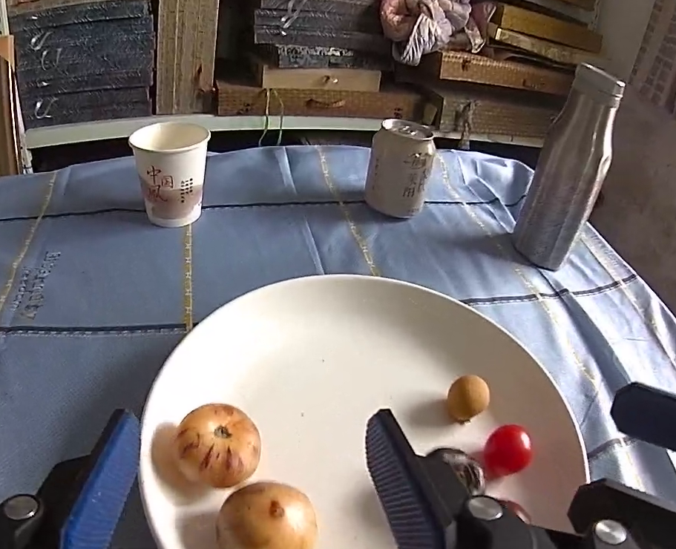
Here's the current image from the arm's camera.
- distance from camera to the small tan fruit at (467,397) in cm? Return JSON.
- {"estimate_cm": 26.7}
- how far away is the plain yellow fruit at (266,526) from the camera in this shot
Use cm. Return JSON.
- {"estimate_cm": 16.8}
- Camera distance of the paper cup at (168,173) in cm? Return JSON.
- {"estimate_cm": 36.5}
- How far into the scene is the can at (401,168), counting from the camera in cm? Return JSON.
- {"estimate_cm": 43.6}
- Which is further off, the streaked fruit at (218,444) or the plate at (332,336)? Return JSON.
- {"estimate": "plate"}
